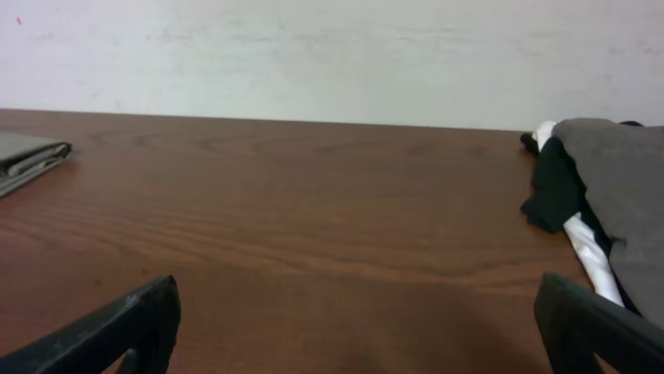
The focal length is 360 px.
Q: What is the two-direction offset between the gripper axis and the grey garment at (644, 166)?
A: right 30.6 cm, down 8.3 cm
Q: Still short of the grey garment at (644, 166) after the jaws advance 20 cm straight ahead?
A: yes
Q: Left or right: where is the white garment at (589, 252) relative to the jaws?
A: right
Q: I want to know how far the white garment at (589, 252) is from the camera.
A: 33.0 cm
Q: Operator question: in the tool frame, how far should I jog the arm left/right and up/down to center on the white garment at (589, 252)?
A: right 21.4 cm, down 13.4 cm
